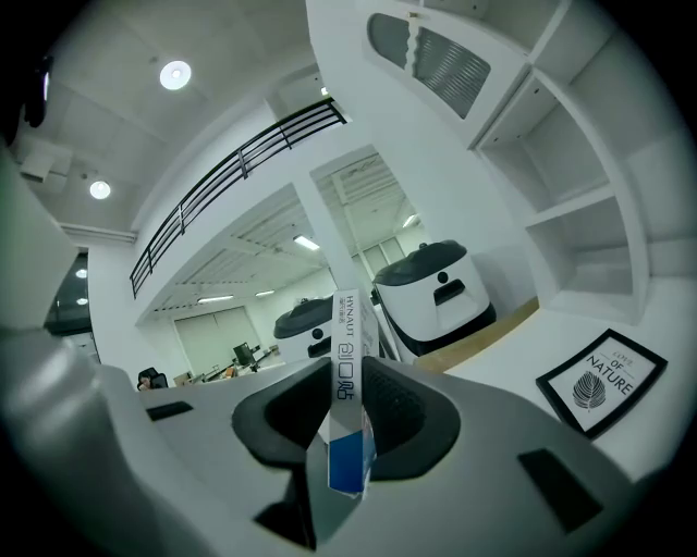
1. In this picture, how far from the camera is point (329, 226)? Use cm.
146.9 centimeters
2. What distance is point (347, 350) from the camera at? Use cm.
10.3 centimeters
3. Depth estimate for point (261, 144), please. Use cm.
164.8 centimeters
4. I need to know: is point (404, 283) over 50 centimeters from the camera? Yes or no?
yes
